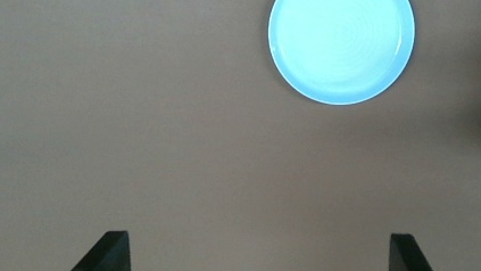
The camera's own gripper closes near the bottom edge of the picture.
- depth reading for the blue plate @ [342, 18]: 57.7 centimetres
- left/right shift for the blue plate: right by 8.3 centimetres
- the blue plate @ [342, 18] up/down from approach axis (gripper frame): up by 12.0 centimetres
